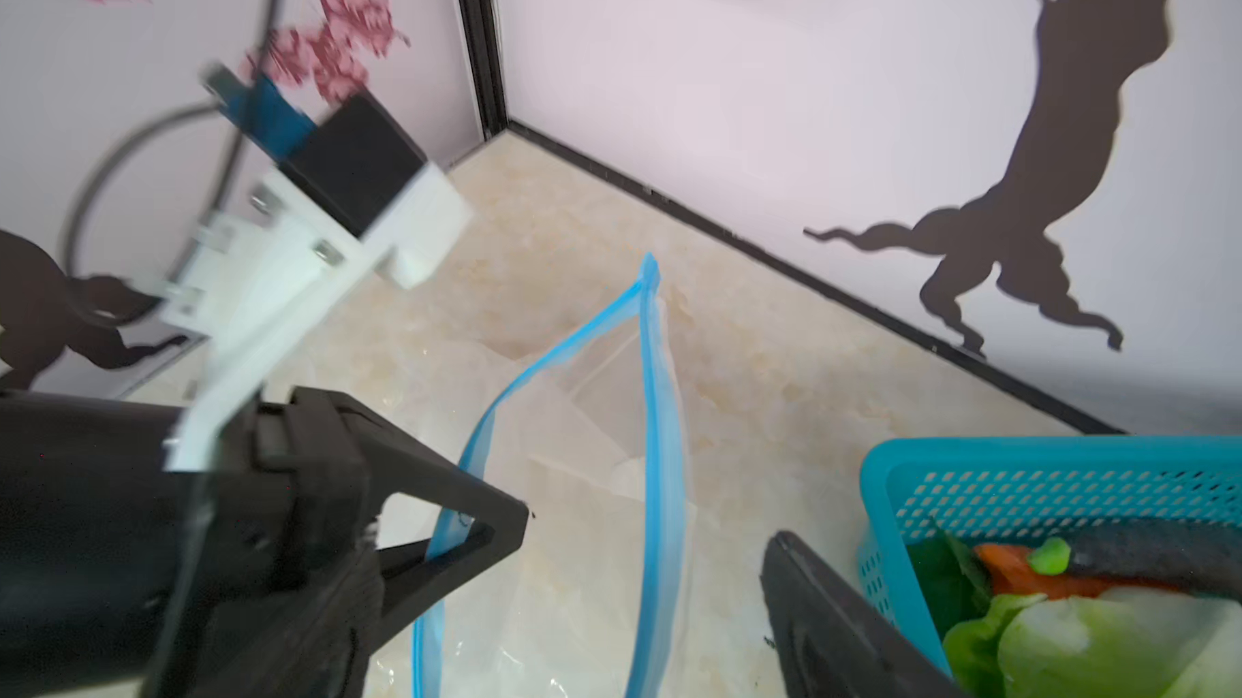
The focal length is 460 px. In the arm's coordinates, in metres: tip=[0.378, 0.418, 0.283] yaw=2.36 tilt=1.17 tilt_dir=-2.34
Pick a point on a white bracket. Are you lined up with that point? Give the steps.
White bracket: at (268, 292)
Spot straight below the gripper: (577, 666)
Error right in the image ~ -0.074 m
Error up in the image ~ 0.055 m
Image right, in the arm's axes = (cos(yaw), sin(yaw)) = (cos(2.36), sin(2.36)) = (-0.710, 0.704)
Image up, in the arm's axes = (-sin(yaw), cos(yaw)) = (-0.704, -0.710)
Move = error right * image right + error up * image up = -0.074 * (-0.710, 0.704) + 0.055 * (-0.704, -0.710) = (0.014, -0.091) m
Target = tip + move = (0.378, 0.418) + (0.014, -0.091) = (0.392, 0.327) m
Distance to move = sqrt(0.014**2 + (-0.091)**2) = 0.092 m
Lined up (within 0.02 m)? 0.092 >= 0.02, so no
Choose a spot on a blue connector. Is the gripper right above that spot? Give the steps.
Blue connector: at (274, 115)
Spot straight below the gripper: (577, 666)
Error right in the image ~ -0.070 m
Error up in the image ~ 0.083 m
Image right, in the arm's axes = (cos(yaw), sin(yaw)) = (cos(2.36), sin(2.36)) = (-0.710, 0.704)
Image up, in the arm's axes = (-sin(yaw), cos(yaw)) = (-0.704, -0.710)
Move = error right * image right + error up * image up = -0.070 * (-0.710, 0.704) + 0.083 * (-0.704, -0.710) = (-0.009, -0.108) m
Target = tip + move = (0.378, 0.418) + (-0.009, -0.108) = (0.369, 0.310) m
Distance to move = sqrt((-0.009)**2 + (-0.108)**2) = 0.108 m
Lined up (within 0.02 m)? 0.108 >= 0.02, so no
